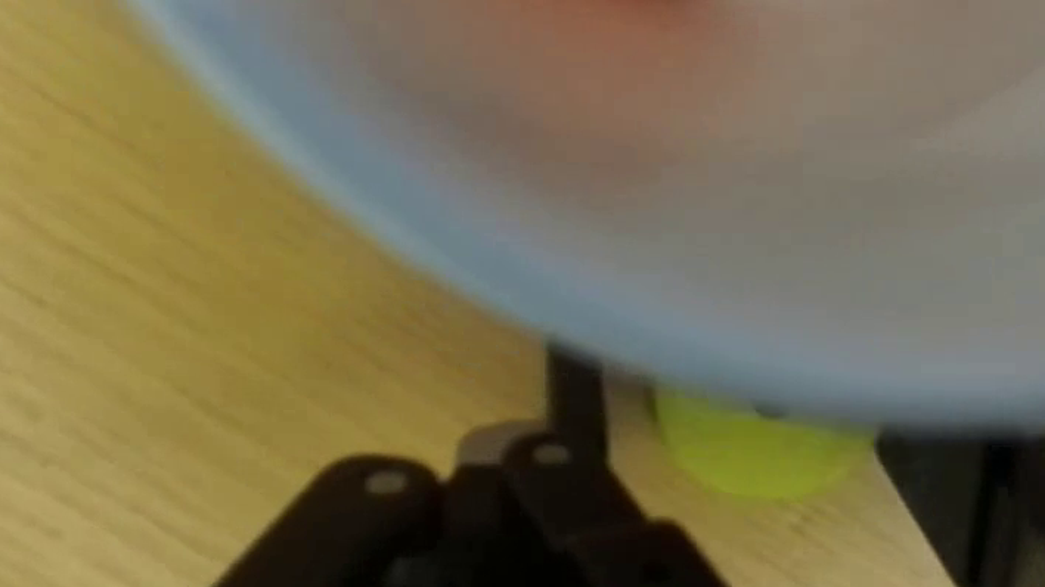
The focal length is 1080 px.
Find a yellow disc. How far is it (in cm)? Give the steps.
Pixel: (756, 456)
Edge pixels: (661, 434), (846, 473)
Apparent size = sqrt((846 - 661)**2 + (473 - 434)**2) = 189 px
Real size ~ 2.9 cm
Distance = focal length * real size / apparent size = 1080 * 2.9 / 189 = 16.6 cm
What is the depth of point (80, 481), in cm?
17.6
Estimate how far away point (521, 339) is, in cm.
16.9
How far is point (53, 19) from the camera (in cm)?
15.4
